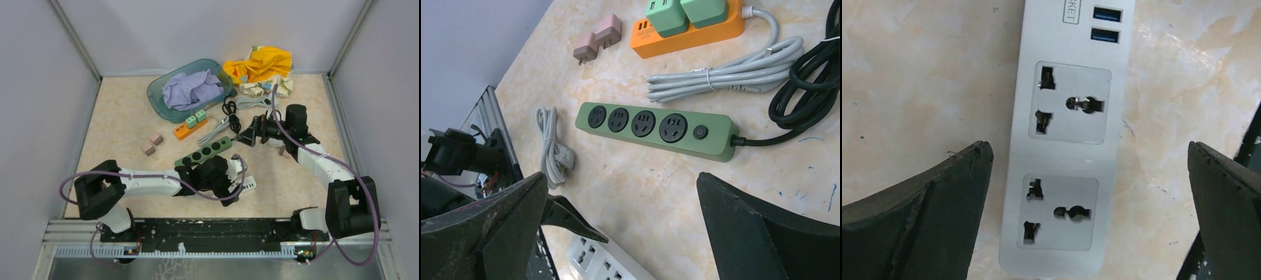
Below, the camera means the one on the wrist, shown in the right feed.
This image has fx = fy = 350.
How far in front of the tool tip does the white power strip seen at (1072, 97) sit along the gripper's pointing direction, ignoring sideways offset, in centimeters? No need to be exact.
2
